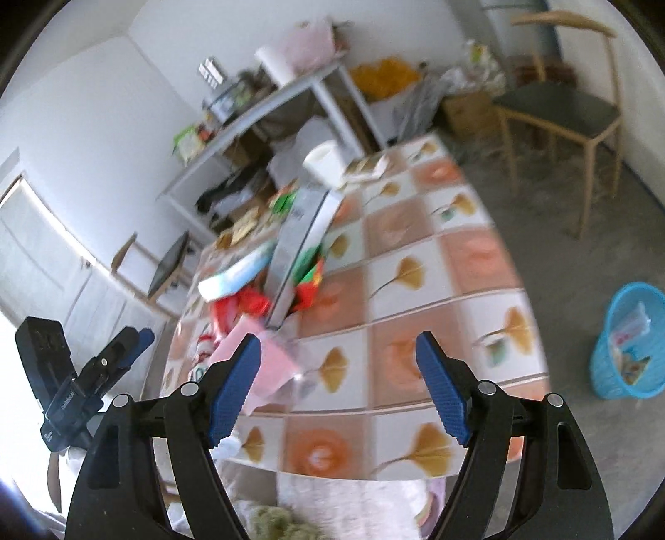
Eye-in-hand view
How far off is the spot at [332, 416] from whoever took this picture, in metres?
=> 0.222
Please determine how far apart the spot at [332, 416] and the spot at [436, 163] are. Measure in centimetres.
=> 41.1
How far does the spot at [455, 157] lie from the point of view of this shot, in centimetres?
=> 101.9
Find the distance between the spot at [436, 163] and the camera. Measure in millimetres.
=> 393
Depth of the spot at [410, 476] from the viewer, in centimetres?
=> 15.0
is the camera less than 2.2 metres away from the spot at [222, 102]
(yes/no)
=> Yes.
